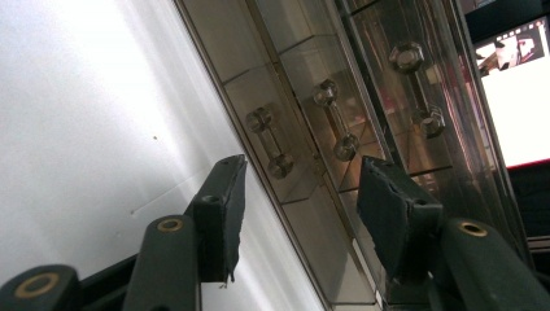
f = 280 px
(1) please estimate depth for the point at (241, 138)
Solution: The camera is 15 centimeters from the point at (241, 138).
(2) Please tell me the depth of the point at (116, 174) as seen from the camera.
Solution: 9 centimeters.
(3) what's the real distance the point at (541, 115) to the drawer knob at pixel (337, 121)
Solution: Approximately 154 centimeters.
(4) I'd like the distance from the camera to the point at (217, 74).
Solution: 14 centimeters.
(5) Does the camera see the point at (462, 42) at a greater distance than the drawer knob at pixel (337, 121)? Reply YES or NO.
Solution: NO
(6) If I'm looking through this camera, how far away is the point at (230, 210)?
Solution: 7 centimeters.
